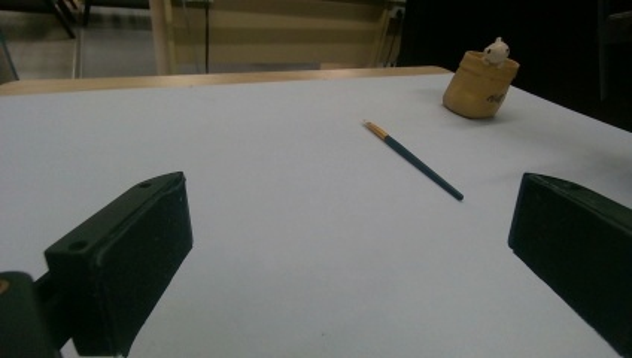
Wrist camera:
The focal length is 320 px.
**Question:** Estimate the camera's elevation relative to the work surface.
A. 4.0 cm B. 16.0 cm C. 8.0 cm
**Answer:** B.

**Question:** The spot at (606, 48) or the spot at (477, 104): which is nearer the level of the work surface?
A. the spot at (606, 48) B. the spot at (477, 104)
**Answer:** B.

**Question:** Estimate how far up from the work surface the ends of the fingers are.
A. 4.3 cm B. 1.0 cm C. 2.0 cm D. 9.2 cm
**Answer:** D.

